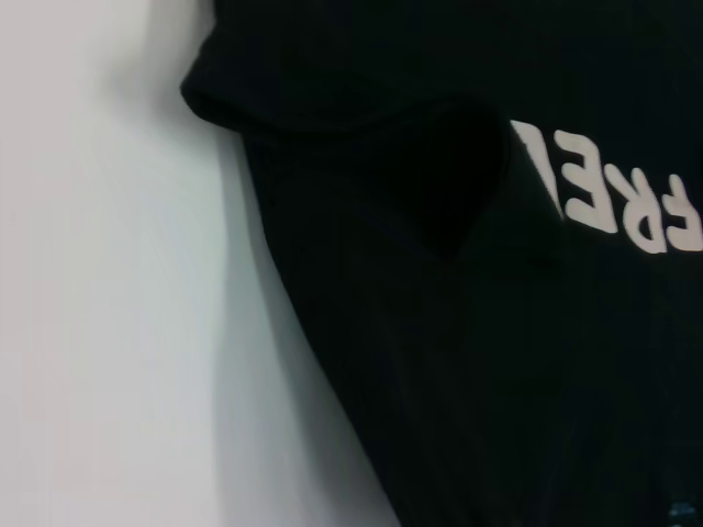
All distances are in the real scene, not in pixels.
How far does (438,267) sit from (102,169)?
12.1cm

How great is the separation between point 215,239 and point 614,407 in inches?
7.07

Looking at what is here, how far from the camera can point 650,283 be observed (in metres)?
0.324

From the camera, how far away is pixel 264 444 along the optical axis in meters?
0.200

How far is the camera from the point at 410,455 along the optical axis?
210 mm

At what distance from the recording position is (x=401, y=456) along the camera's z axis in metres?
0.209

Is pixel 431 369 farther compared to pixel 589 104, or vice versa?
pixel 589 104

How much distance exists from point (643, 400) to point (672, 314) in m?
0.055

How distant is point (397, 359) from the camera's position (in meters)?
0.220

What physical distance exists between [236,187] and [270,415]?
3.00 inches

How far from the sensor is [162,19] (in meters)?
0.231

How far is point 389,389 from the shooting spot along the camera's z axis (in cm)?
21.3

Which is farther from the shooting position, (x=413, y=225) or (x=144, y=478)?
(x=413, y=225)

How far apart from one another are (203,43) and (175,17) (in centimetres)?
1.7

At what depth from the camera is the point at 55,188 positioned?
19.2 cm

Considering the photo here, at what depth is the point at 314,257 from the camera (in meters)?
0.222

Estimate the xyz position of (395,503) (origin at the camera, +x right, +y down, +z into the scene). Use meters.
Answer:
(0.016, 0.073, 0.208)

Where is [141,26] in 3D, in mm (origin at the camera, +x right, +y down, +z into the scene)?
(-68, -80, 225)

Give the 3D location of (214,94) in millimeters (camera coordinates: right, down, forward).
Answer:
(-40, -54, 210)

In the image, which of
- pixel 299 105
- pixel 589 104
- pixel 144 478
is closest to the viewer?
pixel 144 478

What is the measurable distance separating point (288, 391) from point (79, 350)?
0.063 metres

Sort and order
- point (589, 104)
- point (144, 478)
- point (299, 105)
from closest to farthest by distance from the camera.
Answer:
1. point (144, 478)
2. point (299, 105)
3. point (589, 104)
